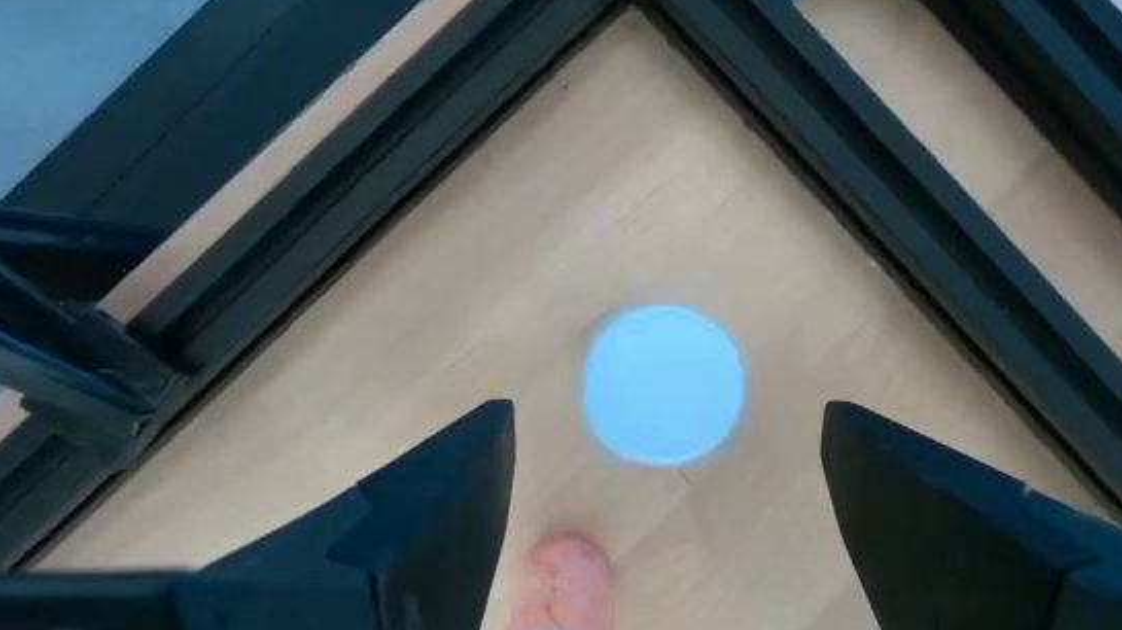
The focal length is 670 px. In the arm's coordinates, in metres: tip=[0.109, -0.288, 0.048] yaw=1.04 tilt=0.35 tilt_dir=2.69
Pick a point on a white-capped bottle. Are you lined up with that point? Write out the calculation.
White-capped bottle: pixel (663, 383)
Going straight down, the gripper lands at: (684, 426)
Offset right in the image ≈ -0.003 m
Offset up in the image ≈ 0.007 m
Image right, in the arm's axes = (cos(yaw), sin(yaw)) = (cos(1.04), sin(1.04)) = (0.506, 0.862)
Image up, in the arm's axes = (-sin(yaw), cos(yaw)) = (-0.862, 0.506)
Move = offset right × image right + offset up × image up = -0.003 × (0.506, 0.862) + 0.007 × (-0.862, 0.506) = (-0.008, 0.001) m
New position = tip + move = (0.109, -0.288) + (-0.008, 0.001) = (0.101, -0.287) m
Distance to move = √((-0.008)² + 0.001²) = 0.008 m
Lined up (within 0.02 m)? 0.008 < 0.02, so yes
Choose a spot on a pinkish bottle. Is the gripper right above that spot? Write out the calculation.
Pinkish bottle: pixel (558, 606)
Going straight down, the gripper lands at: (684, 426)
Offset right in the image ≈ -0.026 m
Offset up in the image ≈ -0.049 m
Image right, in the arm's axes = (cos(yaw), sin(yaw)) = (cos(1.04), sin(1.04)) = (0.506, 0.862)
Image up, in the arm's axes = (-sin(yaw), cos(yaw)) = (-0.862, 0.506)
Move = offset right × image right + offset up × image up = -0.026 × (0.506, 0.862) + (-0.049) × (-0.862, 0.506) = (0.029, -0.047) m
New position = tip + move = (0.109, -0.288) + (0.029, -0.047) = (0.138, -0.335) m
Distance to move = √(0.029² + (-0.047)²) = 0.055 m
Lined up (within 0.02 m)? 0.055 ≥ 0.02, so no
